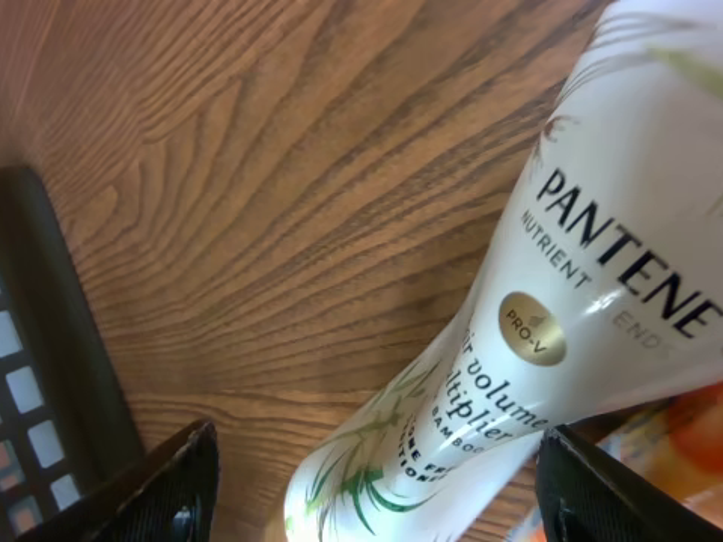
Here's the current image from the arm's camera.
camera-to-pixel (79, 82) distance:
258 mm
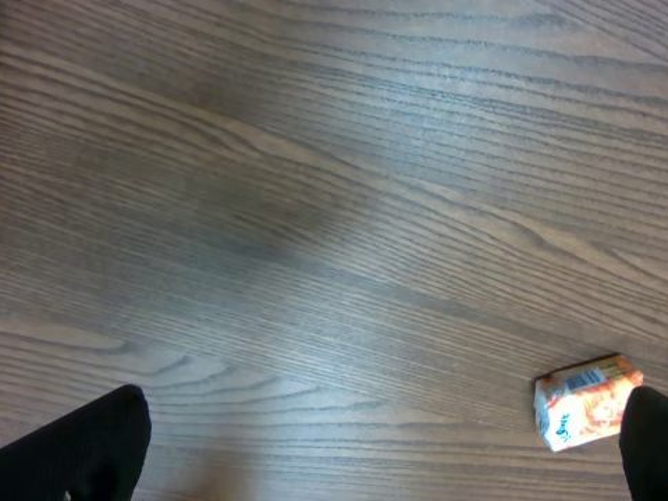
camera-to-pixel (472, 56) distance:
262 mm
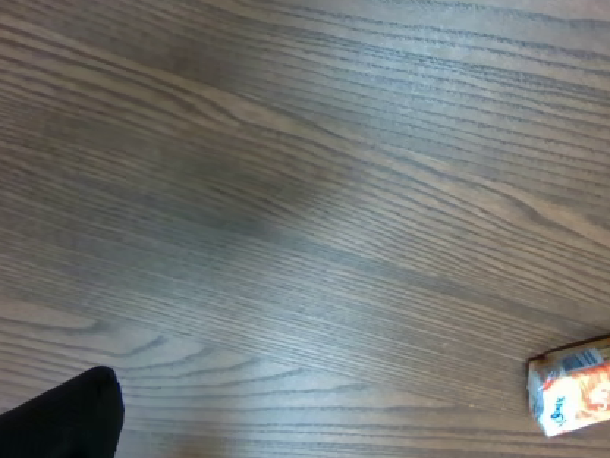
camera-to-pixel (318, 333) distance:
324 mm
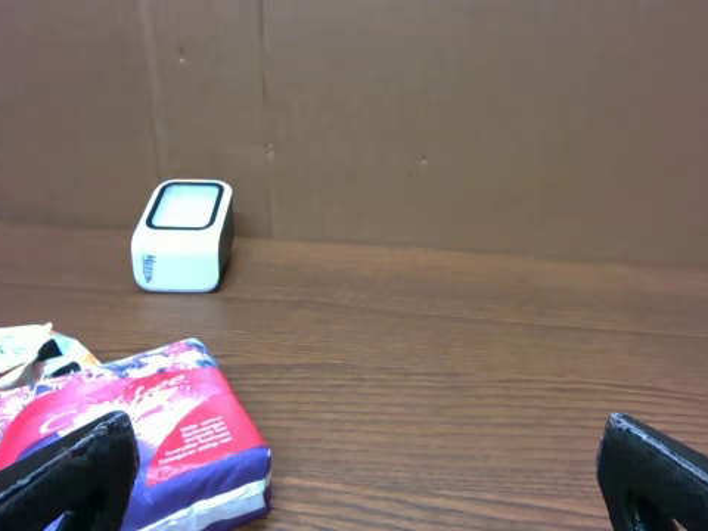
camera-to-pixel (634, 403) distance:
374 mm
